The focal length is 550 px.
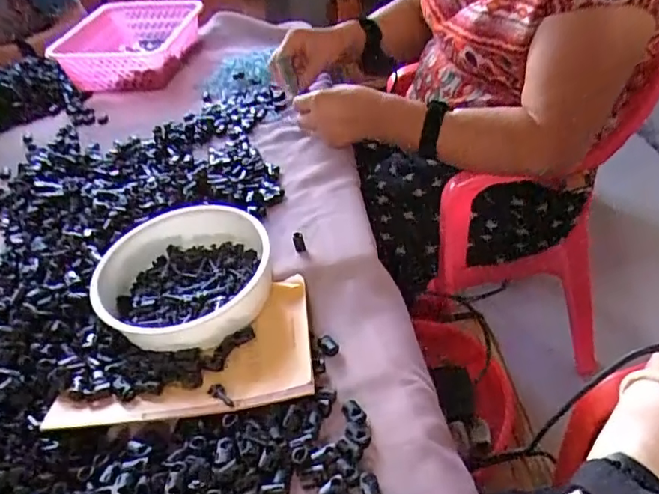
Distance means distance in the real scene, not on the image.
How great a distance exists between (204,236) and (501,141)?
38.4 cm

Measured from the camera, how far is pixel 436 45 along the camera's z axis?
878mm

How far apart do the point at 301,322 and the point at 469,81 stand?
1.520 feet

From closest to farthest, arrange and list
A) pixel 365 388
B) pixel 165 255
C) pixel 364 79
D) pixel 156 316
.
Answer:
1. pixel 365 388
2. pixel 156 316
3. pixel 165 255
4. pixel 364 79

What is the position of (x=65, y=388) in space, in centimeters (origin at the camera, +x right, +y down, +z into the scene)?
(-21.8, 11.8, 47.0)

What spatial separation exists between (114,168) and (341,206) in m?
0.32

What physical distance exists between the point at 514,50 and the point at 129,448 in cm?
60.7

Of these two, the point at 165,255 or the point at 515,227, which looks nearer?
the point at 165,255

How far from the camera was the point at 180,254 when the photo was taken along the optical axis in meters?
0.59

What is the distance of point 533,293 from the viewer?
1.19 m

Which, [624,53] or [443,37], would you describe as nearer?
[624,53]

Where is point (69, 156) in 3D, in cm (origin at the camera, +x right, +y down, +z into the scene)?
(-36.8, -12.8, 82.1)

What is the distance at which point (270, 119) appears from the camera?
0.88 metres

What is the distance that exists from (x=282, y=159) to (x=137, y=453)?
0.45 metres

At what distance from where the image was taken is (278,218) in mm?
643

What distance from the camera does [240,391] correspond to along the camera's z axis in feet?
1.48

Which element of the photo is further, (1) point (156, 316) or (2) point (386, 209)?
(2) point (386, 209)

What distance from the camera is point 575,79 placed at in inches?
25.11

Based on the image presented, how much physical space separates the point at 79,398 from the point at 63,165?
44.6 cm

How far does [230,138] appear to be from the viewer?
0.82 m

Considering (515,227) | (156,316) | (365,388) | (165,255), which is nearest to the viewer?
(365,388)

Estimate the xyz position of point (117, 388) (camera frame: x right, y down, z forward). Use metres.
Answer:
(-0.174, 0.117, 0.463)

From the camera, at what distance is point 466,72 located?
779 millimetres
